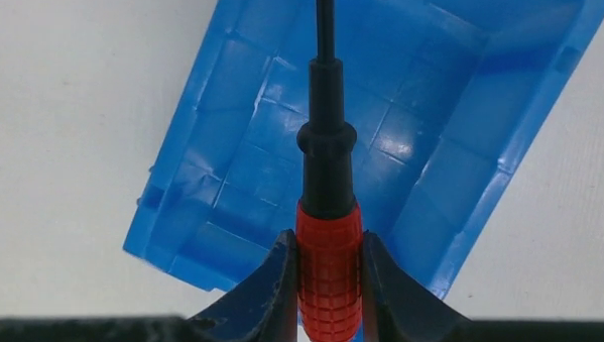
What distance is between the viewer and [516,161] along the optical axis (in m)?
0.191

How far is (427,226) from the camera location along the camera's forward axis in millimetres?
245

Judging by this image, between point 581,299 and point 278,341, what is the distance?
0.315 meters

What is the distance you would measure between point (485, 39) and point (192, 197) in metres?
0.211

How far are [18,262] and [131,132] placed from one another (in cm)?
14.1

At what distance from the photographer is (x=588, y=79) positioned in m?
0.281

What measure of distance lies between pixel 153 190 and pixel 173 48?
137 mm

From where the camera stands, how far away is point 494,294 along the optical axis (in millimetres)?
313

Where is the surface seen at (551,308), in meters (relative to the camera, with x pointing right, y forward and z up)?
(0.189, 0.309, -0.104)

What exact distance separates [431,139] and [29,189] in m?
0.298

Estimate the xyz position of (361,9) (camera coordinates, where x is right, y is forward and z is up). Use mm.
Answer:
(40, 290, 106)

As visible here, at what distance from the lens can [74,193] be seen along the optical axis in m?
0.337

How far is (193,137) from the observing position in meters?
0.215

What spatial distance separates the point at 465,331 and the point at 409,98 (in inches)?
10.66

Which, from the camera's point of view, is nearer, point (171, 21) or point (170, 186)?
point (170, 186)

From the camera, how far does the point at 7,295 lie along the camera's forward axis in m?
0.356

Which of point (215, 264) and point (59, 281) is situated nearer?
point (215, 264)

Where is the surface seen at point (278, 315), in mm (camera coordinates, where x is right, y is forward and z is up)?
(-4, 86, -29)

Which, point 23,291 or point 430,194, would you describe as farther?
point 23,291

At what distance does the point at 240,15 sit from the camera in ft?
0.662

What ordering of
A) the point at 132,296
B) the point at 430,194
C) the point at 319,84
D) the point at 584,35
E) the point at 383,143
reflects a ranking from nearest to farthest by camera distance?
the point at 319,84 → the point at 584,35 → the point at 430,194 → the point at 383,143 → the point at 132,296

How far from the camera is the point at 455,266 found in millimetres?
201

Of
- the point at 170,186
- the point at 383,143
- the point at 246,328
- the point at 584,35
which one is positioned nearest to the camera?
the point at 246,328
